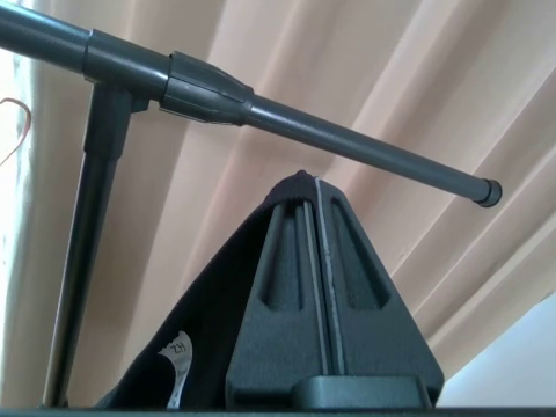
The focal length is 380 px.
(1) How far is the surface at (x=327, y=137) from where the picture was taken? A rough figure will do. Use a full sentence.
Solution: The estimated depth of the surface at (x=327, y=137) from the camera is 243 mm.
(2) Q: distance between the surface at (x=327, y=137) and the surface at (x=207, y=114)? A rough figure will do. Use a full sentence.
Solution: The distance of the surface at (x=327, y=137) from the surface at (x=207, y=114) is about 79 mm.
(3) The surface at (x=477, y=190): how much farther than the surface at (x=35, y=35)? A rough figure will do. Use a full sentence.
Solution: Relative to the surface at (x=35, y=35), the surface at (x=477, y=190) is further back by 120 mm.
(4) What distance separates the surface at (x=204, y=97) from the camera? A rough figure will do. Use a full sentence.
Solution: The camera sees the surface at (x=204, y=97) at a depth of 203 mm.
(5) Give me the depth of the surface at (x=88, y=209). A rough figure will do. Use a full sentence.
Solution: From where the picture was taken, the surface at (x=88, y=209) is about 239 mm away.
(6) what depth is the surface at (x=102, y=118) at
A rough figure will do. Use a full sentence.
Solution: Seen from the camera, the surface at (x=102, y=118) lies at a depth of 207 mm.
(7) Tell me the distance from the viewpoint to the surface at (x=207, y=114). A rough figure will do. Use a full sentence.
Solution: The depth of the surface at (x=207, y=114) is 210 mm.
